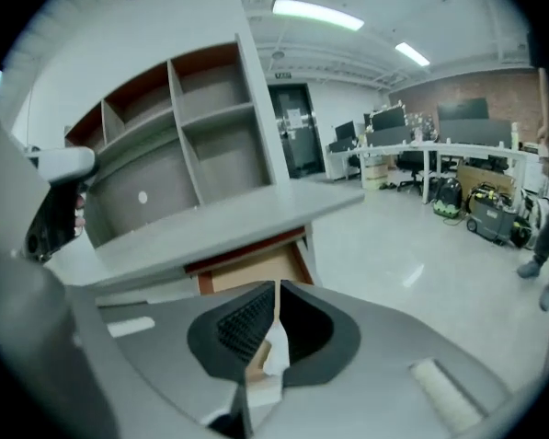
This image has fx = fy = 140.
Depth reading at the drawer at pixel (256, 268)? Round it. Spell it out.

one foot

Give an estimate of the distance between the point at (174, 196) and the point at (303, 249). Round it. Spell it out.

two feet

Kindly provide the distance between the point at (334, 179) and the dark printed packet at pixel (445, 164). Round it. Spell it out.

dark printed packet not visible

